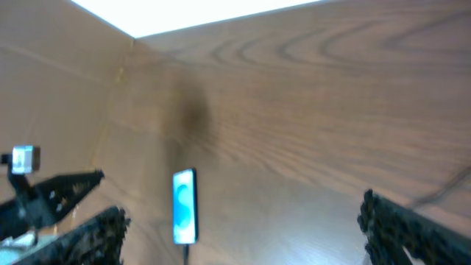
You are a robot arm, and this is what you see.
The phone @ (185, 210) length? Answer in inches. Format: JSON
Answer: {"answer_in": 6.4}
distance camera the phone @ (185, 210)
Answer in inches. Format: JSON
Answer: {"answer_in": 21.2}
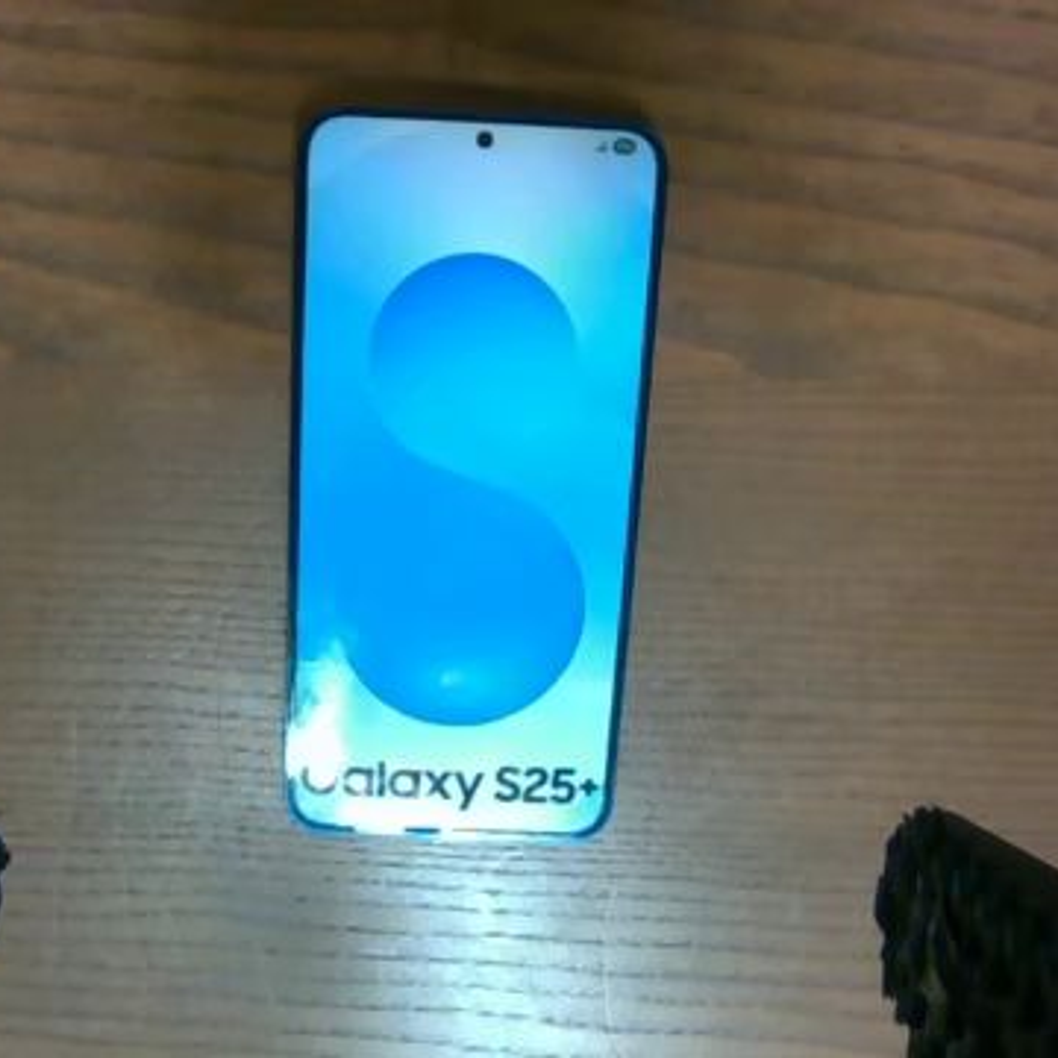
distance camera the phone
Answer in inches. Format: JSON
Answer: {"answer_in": 7.6}
